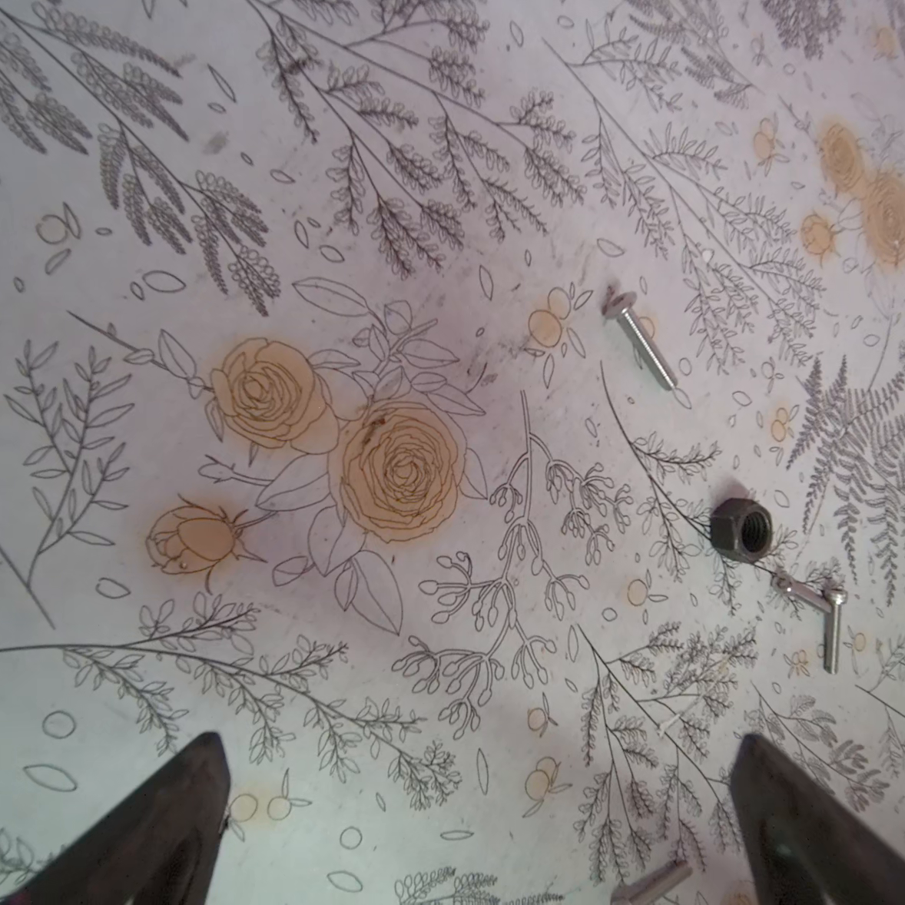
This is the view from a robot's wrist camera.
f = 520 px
1. I'd like to know the width of the black nut located at <742, 528>. Use a full sentence.
Width-wise, the black nut located at <742, 528> comes in at 2.5 cm.
2. Estimate the distance that separates the black nut located at <742, 528> and the silver screw located at <619, 301>. Use a full sentence.
distance from the black nut located at <742, 528> to the silver screw located at <619, 301> is roughly 9.7 cm
